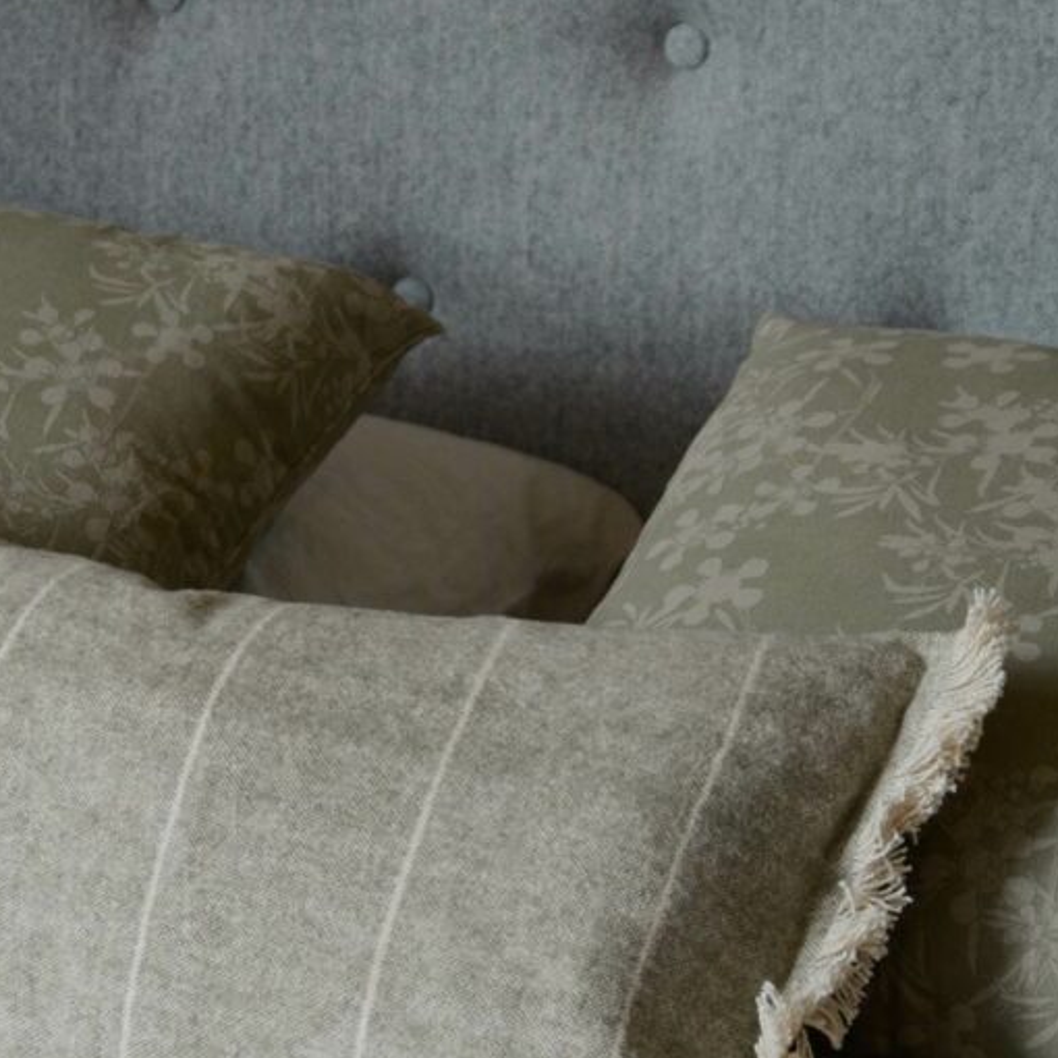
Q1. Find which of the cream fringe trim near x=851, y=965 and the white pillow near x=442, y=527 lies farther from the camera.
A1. The white pillow is more distant.

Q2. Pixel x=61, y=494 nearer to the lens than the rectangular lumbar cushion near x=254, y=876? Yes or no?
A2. No

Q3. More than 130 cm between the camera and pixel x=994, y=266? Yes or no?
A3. Yes

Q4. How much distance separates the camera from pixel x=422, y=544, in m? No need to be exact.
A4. Pixel x=422, y=544 sits about 2.04 m away.

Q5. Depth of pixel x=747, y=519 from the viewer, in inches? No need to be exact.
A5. About 68 in from the camera.

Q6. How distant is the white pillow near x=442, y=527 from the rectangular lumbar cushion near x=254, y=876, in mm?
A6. Approximately 578 mm.

